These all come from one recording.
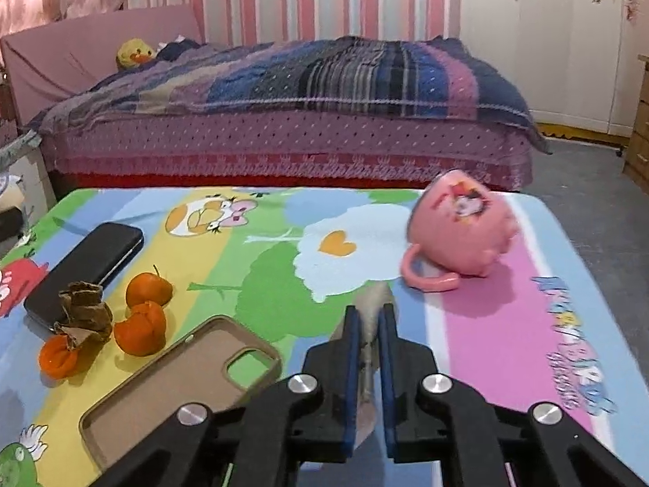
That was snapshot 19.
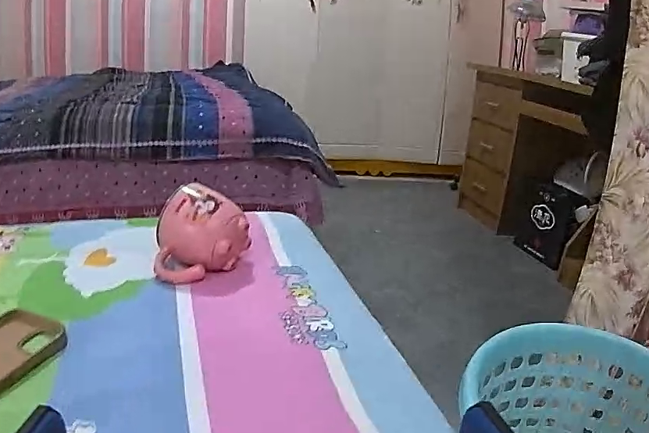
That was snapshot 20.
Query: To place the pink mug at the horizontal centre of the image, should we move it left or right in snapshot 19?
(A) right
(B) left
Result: B
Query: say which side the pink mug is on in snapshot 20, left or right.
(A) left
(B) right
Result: A
